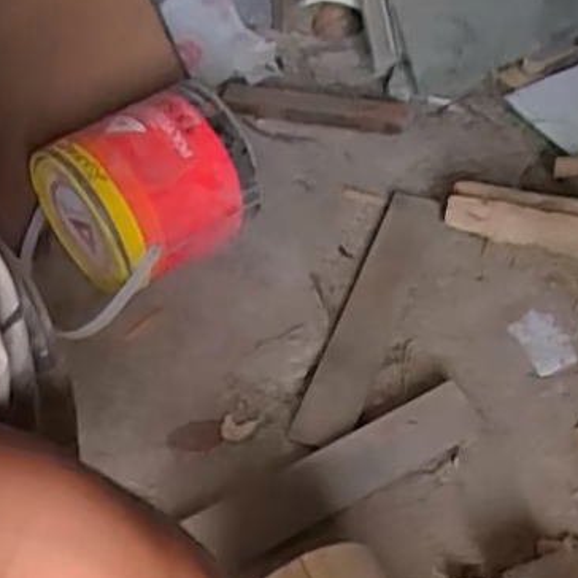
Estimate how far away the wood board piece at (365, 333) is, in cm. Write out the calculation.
Edges: (423, 198), (314, 445)
Physical span: about 25.7 cm
Span in the image = sqrt((423 - 314)^2 + (445 - 198)^2) = 270 px
Focal length: about 900 px
Distance from the camera = focal length * physical span / span in the image = 900 * 25.7 / 270 = 85.7 cm
